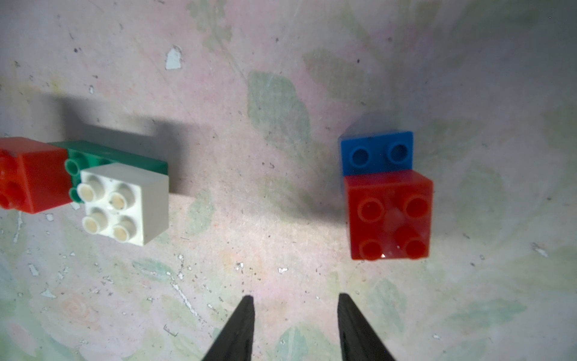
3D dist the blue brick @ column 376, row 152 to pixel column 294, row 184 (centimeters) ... 5.0
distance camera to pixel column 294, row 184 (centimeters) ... 12.4
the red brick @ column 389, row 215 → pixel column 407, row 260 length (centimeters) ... 6.5
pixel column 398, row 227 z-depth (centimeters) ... 8.2
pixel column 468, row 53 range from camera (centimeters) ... 9.5
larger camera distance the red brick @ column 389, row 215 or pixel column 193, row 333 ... pixel column 193, row 333
